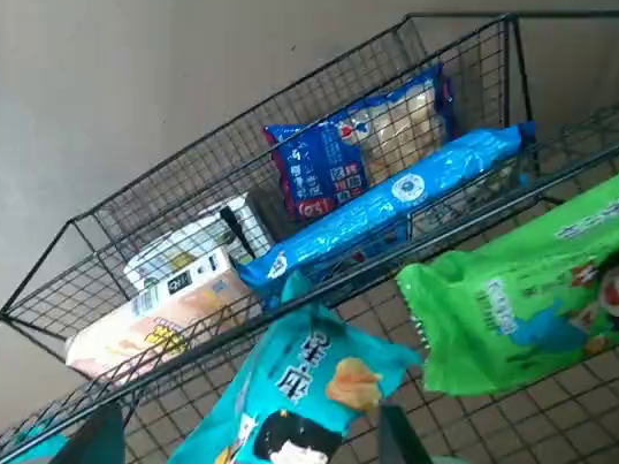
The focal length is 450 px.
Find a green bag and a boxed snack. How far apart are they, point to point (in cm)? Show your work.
Green bag: at (511, 310), depth ≈ 13.7 cm
Boxed snack: at (151, 324), depth ≈ 34.4 cm
Difference across the image ≈ 17.4 cm
Depth difference = 34.4 − 13.7 = 20.7 cm
Straight-line distance = √(difference across the image² + depth difference²) = √(17.4² + 20.7²) = 27.0 cm
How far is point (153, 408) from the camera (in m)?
0.60
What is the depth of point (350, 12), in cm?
46.4
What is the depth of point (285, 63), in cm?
48.0
